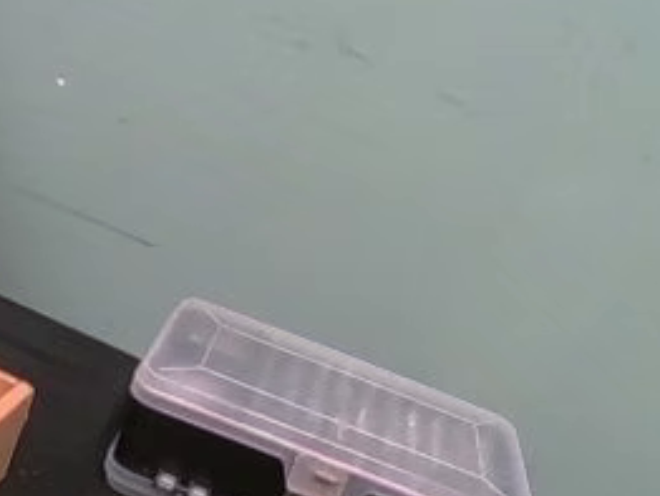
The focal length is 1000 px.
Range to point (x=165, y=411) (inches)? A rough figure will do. 14 in.
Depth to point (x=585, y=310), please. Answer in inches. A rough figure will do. 27 in.
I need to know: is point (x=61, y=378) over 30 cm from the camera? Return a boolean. True
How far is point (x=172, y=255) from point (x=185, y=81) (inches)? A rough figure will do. 5 in.
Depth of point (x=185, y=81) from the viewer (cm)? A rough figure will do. 71 cm.
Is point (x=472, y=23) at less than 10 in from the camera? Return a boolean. False
